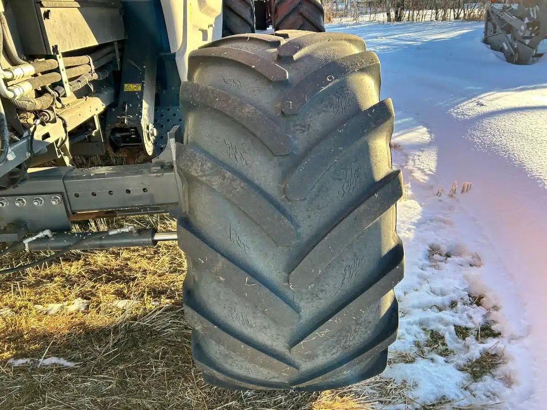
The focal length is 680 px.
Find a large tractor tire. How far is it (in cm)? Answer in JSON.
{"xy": [287, 211], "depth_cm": 234.7}
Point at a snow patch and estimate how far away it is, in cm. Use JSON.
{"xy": [40, 361], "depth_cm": 330.1}
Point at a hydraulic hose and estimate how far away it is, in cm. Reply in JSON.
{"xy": [57, 76], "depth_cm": 283.6}
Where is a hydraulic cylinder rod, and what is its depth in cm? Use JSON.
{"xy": [101, 240], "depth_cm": 306.1}
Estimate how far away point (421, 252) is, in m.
4.040
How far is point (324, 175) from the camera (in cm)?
236.0
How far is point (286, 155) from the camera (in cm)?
235.4
